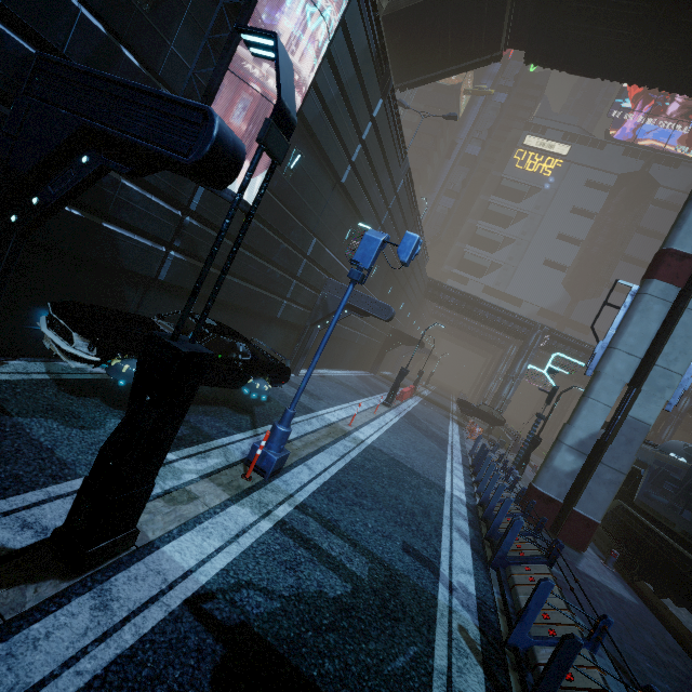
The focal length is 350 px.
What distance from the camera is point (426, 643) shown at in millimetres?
4711

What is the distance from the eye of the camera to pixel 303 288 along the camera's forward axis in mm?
14891

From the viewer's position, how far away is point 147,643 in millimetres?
3170

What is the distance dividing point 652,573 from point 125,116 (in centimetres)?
1667

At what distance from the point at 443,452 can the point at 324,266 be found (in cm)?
1017

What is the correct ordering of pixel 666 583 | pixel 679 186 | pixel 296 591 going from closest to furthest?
pixel 296 591, pixel 666 583, pixel 679 186

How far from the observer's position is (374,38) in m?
12.3

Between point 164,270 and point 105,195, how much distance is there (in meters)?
2.19

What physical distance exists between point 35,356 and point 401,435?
12714mm

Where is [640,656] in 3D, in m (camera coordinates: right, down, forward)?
(5.97, 6.30, 7.01)

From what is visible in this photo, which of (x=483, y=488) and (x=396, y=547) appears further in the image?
(x=483, y=488)

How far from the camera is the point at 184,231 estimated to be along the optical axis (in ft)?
27.7

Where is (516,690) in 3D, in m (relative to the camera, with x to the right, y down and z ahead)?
(2.28, 4.60, 4.62)

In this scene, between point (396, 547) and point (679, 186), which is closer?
point (396, 547)

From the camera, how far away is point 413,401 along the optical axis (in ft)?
92.7

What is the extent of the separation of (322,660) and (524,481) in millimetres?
18044

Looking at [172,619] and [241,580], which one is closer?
[172,619]

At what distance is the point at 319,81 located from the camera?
399 inches

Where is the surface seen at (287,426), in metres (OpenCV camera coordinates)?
(-1.17, 1.61, 6.89)

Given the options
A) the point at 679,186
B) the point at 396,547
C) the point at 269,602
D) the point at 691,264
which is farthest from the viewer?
the point at 679,186

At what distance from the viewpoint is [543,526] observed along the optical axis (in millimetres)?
8297

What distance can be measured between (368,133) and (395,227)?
854 cm

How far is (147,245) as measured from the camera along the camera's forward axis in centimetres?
777
